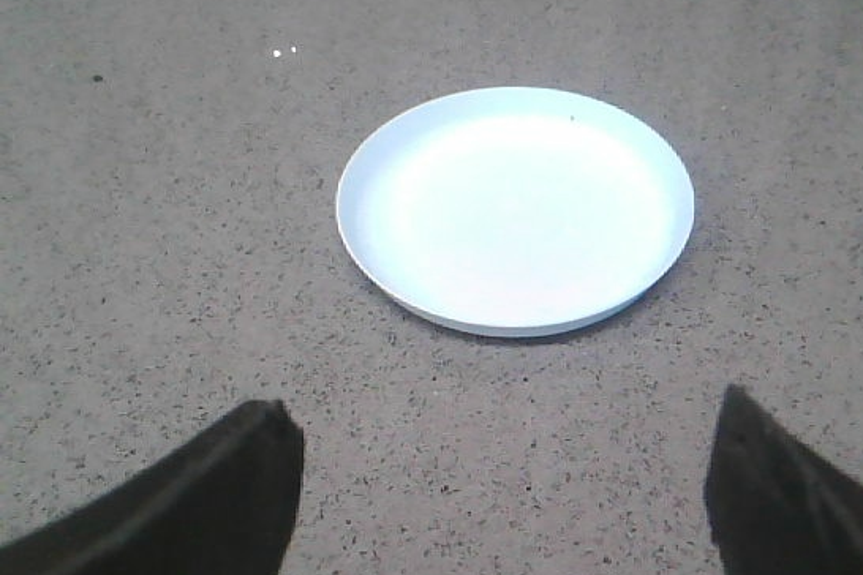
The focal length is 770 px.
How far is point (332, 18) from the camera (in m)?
0.559
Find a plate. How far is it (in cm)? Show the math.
Location: (514, 210)
Opposite edges: (337, 211), (693, 211)
Apparent span = 693 - 337 = 356 px
Physical span ≈ 18.0 cm
Depth = focal length · physical span / apparent span = 770 · 18.0 / 356 = 38.9 cm
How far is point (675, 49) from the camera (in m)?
0.528
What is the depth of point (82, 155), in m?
0.455
